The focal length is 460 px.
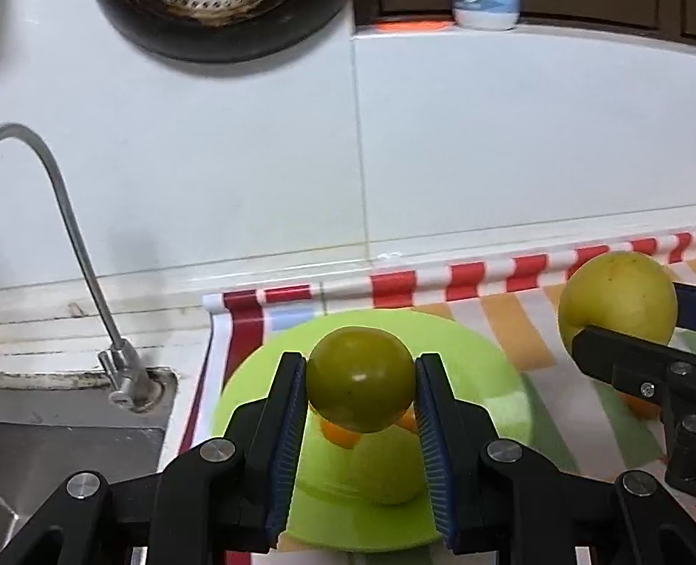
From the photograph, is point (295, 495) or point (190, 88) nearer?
point (295, 495)

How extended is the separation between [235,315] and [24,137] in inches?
10.13

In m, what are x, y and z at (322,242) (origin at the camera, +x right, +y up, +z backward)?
(-0.023, 0.036, -0.415)

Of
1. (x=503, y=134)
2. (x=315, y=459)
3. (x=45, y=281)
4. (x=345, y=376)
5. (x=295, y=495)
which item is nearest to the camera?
(x=345, y=376)

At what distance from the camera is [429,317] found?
0.38m

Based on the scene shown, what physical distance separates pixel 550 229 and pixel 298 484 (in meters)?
0.34

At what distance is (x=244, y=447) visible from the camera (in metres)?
0.08

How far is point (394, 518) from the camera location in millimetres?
238

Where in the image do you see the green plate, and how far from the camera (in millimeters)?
(482, 377), 327 millimeters

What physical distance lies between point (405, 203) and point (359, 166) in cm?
5.5

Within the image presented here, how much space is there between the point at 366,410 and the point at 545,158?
36.3cm

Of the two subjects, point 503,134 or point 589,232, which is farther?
point 589,232

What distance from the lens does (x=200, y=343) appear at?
1.351 ft

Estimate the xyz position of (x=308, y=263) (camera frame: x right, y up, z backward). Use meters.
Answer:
(-0.037, 0.018, -0.423)

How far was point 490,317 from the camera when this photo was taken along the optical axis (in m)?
0.41

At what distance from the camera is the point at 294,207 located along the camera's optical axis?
1.292ft

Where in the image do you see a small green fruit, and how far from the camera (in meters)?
[360,388], 0.111 meters

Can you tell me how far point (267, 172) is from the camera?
37.4cm

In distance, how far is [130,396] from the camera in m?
0.33
